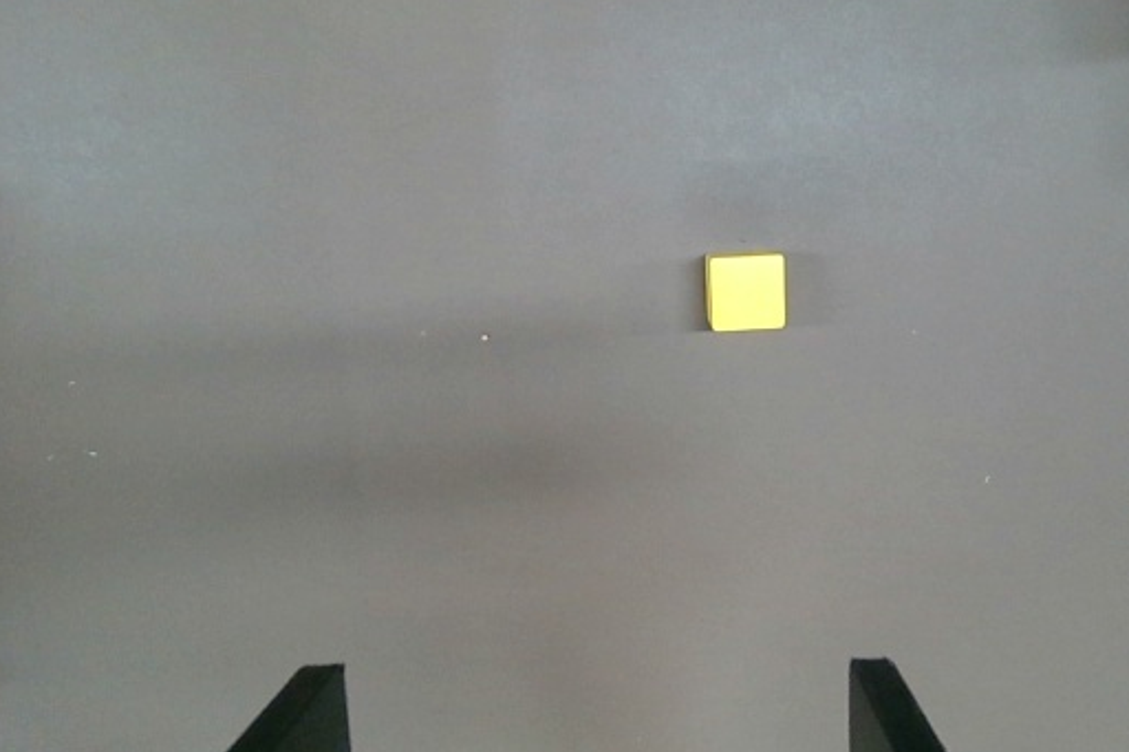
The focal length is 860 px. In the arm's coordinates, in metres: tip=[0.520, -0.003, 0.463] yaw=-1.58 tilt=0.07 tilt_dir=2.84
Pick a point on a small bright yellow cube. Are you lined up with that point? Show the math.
Small bright yellow cube: pixel (746, 285)
Spot straight below the gripper: (647, 330)
Error right in the image ≈ 0.068 m
Error up in the image ≈ 0.037 m
Image right, in the arm's axes = (cos(yaw), sin(yaw)) = (cos(-1.58), sin(-1.58)) = (-0.009, -1.000)
Image up, in the arm's axes = (-sin(yaw), cos(yaw)) = (1.000, -0.009)
Move = error right × image right + error up × image up = 0.068 × (-0.009, -1.000) + 0.037 × (1.000, -0.009) = (0.036, -0.068) m
Target = tip + move = (0.520, -0.003) + (0.036, -0.068) = (0.556, -0.071) m
Distance to move = √(0.036² + (-0.068)²) = 0.077 m
Lined up (within 0.02 m)? 0.077 ≥ 0.02, so no
